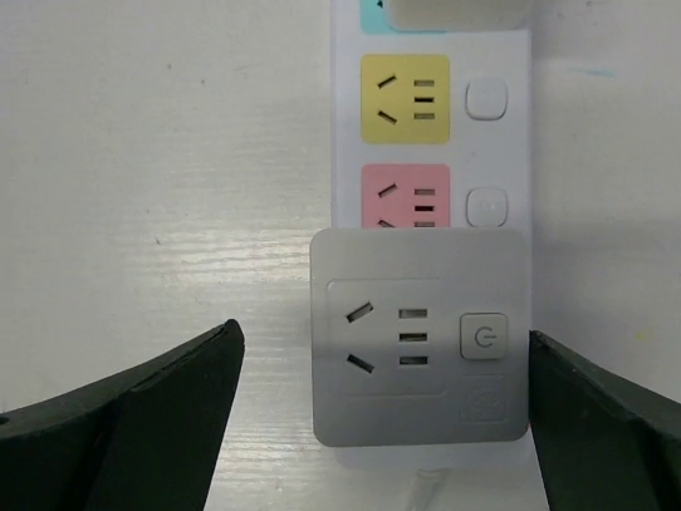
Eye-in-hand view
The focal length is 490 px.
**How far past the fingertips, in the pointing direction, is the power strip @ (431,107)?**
~9 centimeters

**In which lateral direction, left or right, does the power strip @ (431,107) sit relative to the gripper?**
Right

